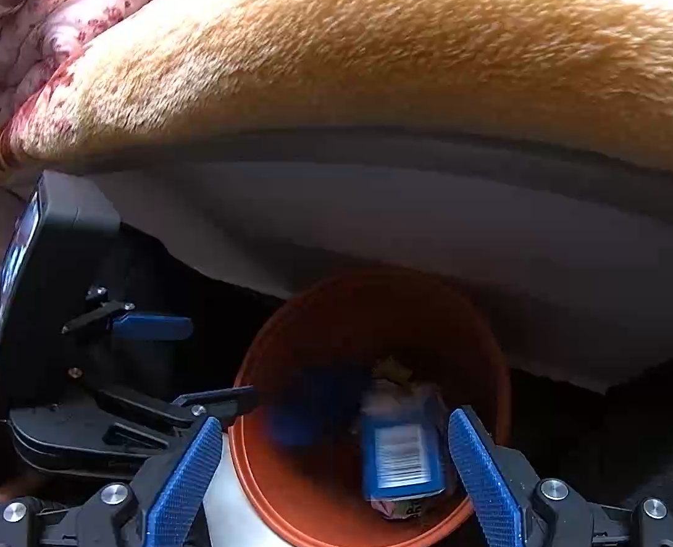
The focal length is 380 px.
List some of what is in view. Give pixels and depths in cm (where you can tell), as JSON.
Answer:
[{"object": "blue carton", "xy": [403, 460]}, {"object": "bin", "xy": [307, 514], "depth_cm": 28.3}, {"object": "tan plush blanket", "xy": [425, 47], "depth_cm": 9.3}]

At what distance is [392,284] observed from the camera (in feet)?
1.066

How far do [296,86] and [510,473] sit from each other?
13.5 cm

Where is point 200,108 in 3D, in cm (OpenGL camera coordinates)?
(-5.9, 7.5, -15.1)

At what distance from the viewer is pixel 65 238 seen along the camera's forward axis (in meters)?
0.099

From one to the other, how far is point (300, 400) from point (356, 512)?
0.130 meters

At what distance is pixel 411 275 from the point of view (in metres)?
0.304

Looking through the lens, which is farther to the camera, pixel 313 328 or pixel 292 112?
pixel 313 328

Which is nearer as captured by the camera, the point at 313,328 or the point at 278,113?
the point at 278,113

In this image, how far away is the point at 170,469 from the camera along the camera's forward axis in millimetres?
77

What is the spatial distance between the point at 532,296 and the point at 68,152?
0.382m

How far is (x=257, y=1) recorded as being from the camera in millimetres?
119

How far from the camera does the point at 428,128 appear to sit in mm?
115

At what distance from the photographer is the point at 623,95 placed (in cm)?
6.8

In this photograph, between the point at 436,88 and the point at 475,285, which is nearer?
the point at 436,88

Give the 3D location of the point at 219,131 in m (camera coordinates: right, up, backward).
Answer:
(-0.052, 0.066, -0.158)

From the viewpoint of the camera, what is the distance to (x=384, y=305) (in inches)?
14.07

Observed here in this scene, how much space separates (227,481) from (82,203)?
287 millimetres
